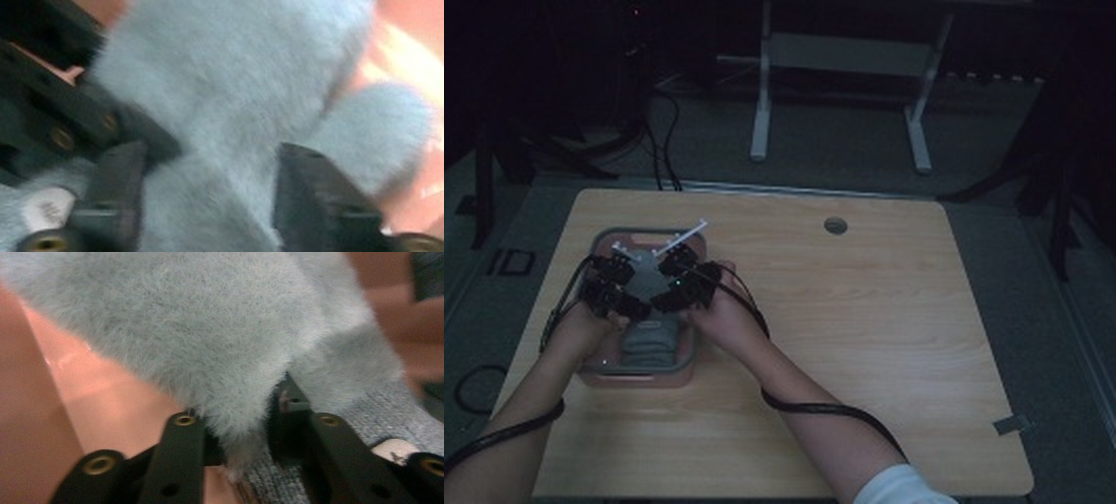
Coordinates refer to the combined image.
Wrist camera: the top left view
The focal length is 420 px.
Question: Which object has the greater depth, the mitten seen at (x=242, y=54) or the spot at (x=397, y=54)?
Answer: The spot at (x=397, y=54)

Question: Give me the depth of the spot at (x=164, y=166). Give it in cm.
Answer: 12.5 cm

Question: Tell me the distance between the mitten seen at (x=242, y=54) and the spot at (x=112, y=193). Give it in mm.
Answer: 67 mm

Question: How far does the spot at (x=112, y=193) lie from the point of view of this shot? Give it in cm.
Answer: 7.8 cm

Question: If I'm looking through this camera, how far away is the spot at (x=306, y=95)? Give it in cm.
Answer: 13.2 cm

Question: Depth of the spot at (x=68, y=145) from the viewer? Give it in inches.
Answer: 3.8 in

